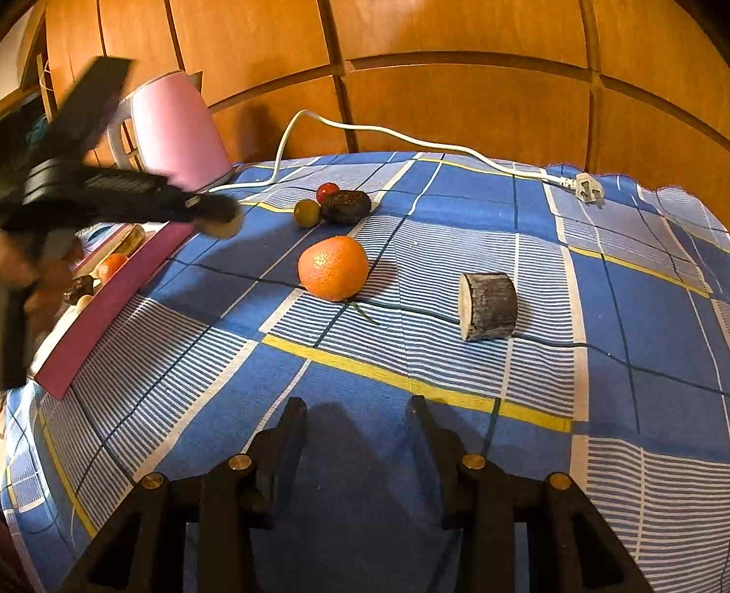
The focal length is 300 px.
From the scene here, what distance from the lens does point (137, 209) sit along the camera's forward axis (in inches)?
4.37

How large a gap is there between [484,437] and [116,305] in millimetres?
290

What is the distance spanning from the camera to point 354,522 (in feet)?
0.276

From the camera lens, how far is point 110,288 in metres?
0.194

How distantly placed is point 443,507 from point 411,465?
41 mm

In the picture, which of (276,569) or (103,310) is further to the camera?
(103,310)

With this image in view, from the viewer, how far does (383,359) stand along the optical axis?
14.3 centimetres

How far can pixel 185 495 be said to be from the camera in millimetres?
59

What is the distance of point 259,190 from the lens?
1.230 feet

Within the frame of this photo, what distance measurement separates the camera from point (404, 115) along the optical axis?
404 millimetres

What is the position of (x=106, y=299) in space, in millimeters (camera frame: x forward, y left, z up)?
(189, 221, 4)

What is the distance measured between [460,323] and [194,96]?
0.518 meters

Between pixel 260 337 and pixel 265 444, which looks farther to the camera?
pixel 260 337

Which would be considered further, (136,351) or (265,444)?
(136,351)

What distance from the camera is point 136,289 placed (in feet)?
0.744

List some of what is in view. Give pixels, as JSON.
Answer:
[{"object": "blue checked tablecloth", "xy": [607, 423]}]

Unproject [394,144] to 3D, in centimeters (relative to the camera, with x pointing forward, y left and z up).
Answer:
(44.2, -4.9, 24.6)

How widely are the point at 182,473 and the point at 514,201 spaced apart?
327mm
